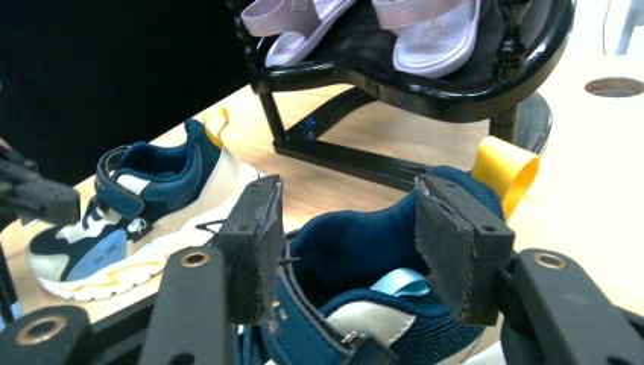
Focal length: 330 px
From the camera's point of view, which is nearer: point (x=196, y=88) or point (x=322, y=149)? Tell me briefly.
Point (x=322, y=149), I think.

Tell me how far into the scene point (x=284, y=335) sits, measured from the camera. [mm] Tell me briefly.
116 mm from the camera.

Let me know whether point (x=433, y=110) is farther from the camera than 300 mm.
no

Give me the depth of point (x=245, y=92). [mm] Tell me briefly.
Estimated at 614 mm.

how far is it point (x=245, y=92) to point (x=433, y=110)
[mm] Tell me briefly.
~472 mm

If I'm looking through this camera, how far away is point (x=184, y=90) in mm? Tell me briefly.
Somewhere near 1223 mm.

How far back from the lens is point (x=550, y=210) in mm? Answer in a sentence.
I'd estimate 240 mm.

